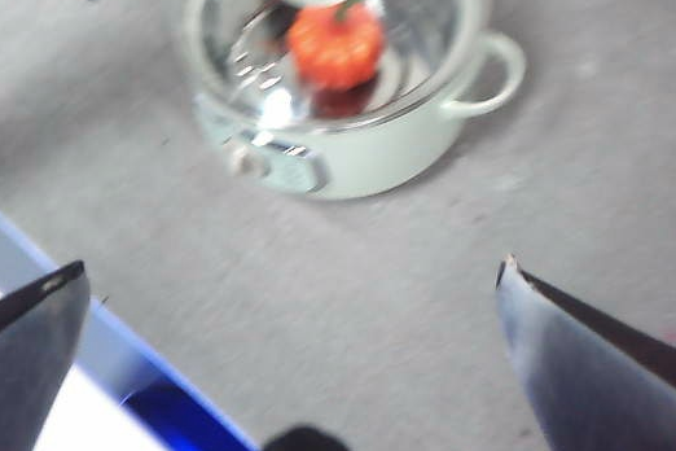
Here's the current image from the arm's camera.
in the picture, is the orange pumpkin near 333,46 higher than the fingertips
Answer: Yes.
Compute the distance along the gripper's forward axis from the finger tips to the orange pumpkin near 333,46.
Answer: Close to 356 mm.
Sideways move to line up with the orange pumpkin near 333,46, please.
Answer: Roughly 32 mm to the right.
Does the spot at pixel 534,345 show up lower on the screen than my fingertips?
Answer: Yes.
